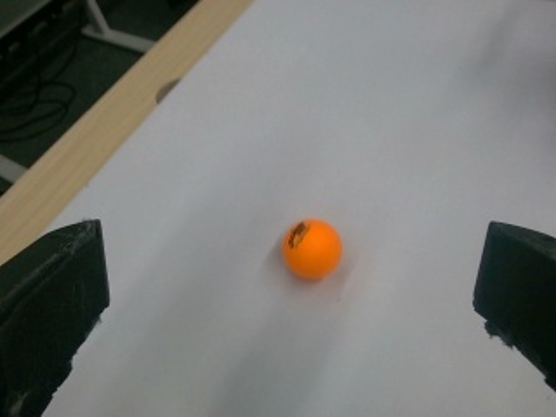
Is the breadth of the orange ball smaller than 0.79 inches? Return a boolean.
false
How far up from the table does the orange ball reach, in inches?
1.7 inches
